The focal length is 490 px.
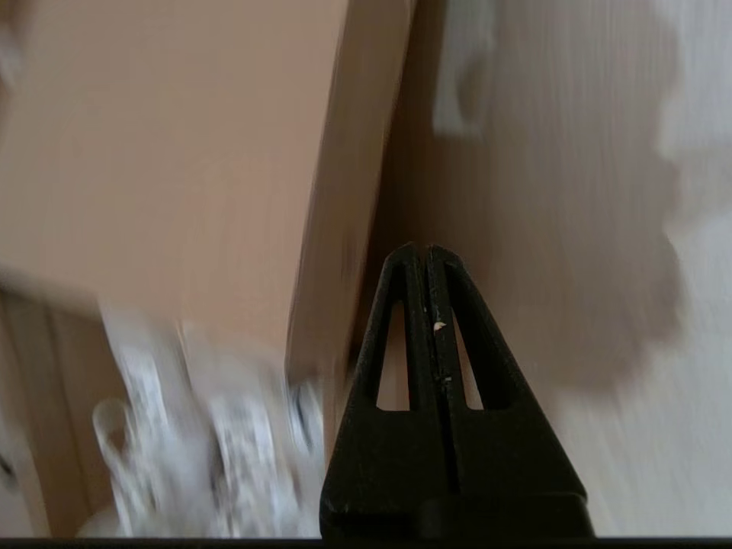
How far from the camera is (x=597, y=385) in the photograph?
0.266 m

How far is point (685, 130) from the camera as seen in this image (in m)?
0.220

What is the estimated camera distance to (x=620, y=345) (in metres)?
0.256

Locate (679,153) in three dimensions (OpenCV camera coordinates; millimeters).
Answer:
(147, -57, 223)

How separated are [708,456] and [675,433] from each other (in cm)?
1.8

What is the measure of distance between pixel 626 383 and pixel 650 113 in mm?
139

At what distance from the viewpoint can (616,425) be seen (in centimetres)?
26.3

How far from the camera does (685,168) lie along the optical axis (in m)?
0.222

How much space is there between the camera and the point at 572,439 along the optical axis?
28.1 centimetres

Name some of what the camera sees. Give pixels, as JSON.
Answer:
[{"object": "lid", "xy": [150, 152]}]

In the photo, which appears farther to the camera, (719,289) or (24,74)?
(24,74)

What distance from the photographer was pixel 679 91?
0.220m

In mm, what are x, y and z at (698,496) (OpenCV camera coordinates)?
(175, 117, 249)

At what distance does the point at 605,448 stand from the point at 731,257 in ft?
0.401

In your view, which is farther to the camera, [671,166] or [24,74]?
[24,74]

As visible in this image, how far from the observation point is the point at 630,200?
23.7 cm

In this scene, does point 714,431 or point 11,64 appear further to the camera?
point 11,64

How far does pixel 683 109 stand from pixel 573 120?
0.049 m
